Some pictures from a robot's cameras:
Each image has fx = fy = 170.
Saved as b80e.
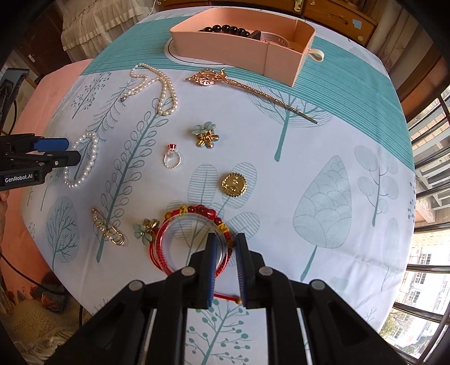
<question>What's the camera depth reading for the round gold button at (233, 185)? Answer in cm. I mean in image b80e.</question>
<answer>13.4 cm.</answer>
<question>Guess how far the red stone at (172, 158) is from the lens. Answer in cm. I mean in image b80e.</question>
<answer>14.7 cm.</answer>
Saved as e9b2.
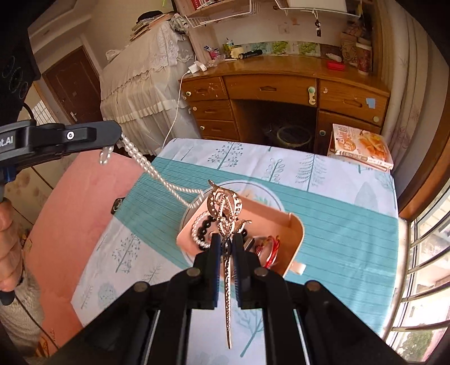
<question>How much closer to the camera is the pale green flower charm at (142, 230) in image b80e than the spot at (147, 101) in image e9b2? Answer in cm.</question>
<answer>95.2 cm.</answer>
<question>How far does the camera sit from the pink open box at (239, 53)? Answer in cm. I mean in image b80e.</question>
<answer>14.7 cm.</answer>
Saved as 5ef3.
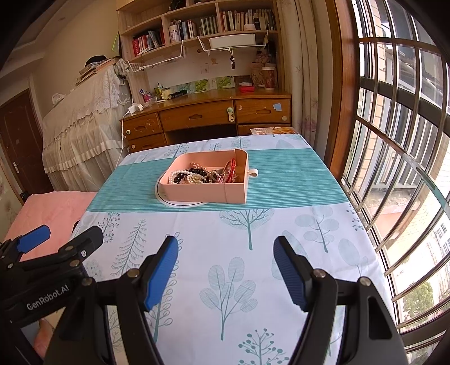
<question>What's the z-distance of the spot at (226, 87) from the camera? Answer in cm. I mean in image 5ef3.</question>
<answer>129.7 cm.</answer>
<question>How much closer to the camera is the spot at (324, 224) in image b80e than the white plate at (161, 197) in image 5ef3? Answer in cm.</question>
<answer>24.7 cm.</answer>
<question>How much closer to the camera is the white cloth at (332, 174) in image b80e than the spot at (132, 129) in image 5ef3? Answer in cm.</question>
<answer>91.9 cm.</answer>
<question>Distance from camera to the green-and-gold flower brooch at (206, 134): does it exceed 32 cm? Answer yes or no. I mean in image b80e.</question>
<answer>No.</answer>
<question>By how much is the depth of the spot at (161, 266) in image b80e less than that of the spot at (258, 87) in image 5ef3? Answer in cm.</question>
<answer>98.1 cm.</answer>
